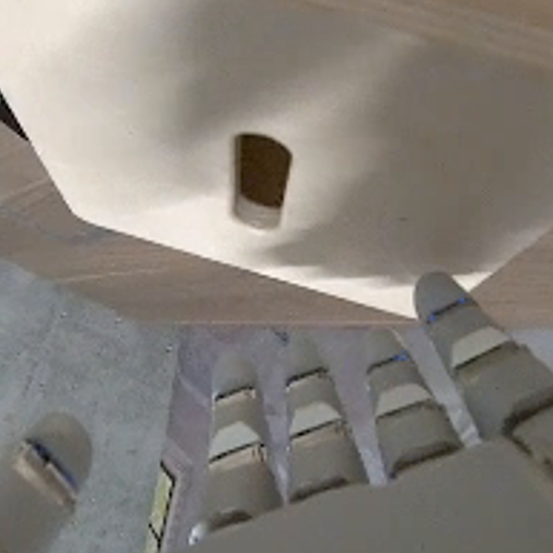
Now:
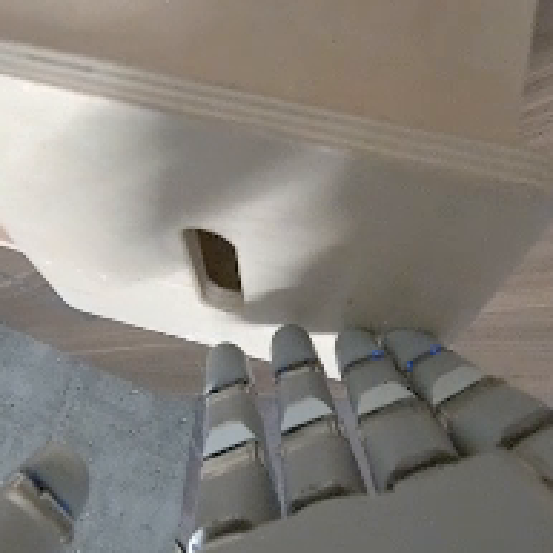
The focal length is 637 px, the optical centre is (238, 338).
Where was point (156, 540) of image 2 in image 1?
[141, 464]
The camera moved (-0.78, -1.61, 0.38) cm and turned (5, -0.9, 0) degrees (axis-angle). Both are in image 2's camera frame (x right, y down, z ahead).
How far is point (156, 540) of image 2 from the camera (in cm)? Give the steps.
Match in image 1: (141, 464)
Lens distortion: small, but non-square pixels can throw off triangulation
Estimated depth: about 91.2 cm
